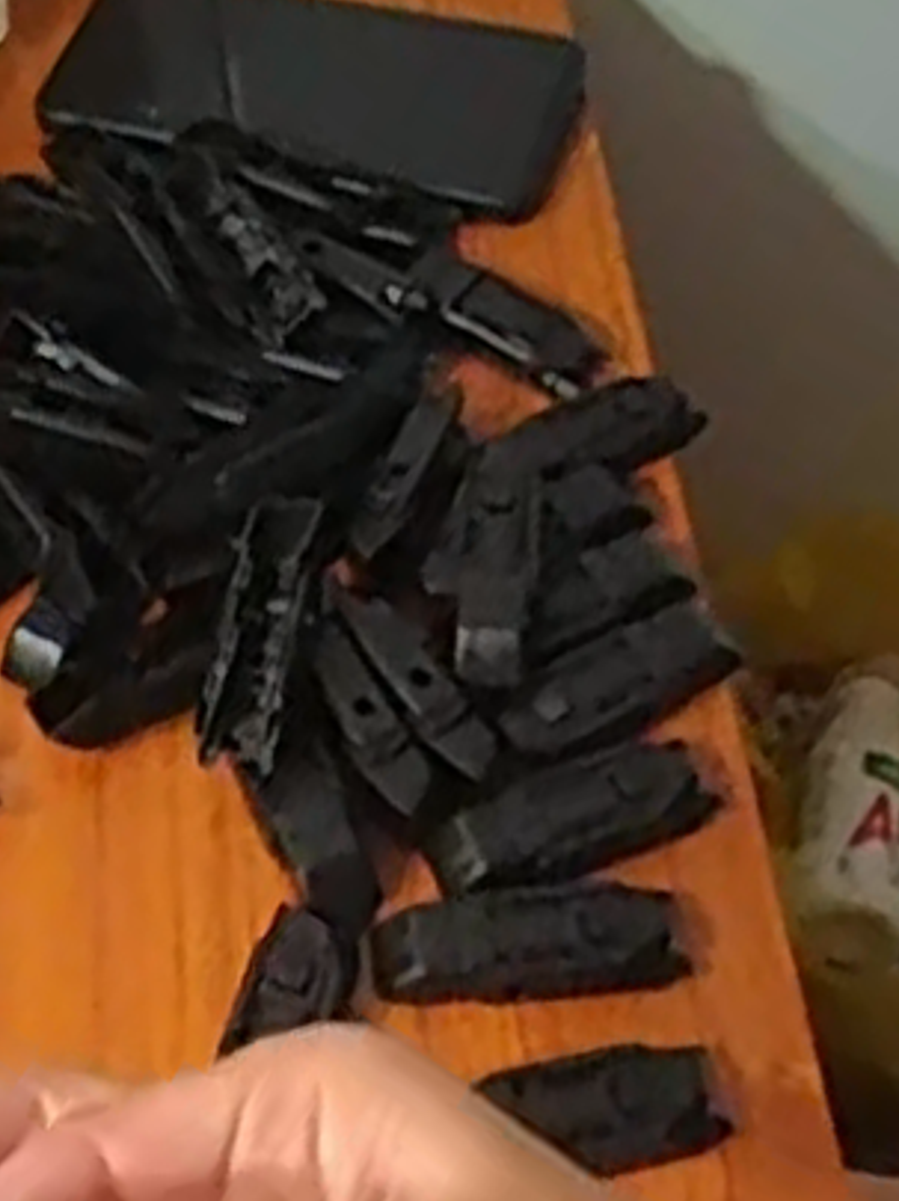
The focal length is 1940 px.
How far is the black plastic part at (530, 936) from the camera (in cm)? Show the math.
Endpoints: (369, 959), (683, 932)
Physical span: about 6.9 cm
Span in the image = sqrt((683 - 369)^2 + (959 - 932)^2) = 315 px
Depth = focal length * physical span / span in the image = 1940 * 6.9 / 315 = 42.5 cm
